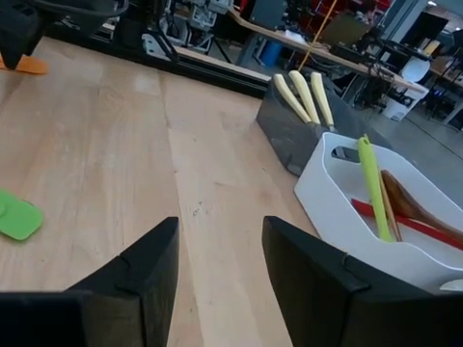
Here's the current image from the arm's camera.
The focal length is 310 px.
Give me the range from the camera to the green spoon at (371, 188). about 35.7 cm
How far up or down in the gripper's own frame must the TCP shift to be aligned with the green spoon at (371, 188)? down: 8.2 cm
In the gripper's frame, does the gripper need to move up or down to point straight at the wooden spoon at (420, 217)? down
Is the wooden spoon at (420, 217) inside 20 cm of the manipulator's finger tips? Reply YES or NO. NO
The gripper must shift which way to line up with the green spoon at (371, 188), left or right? right
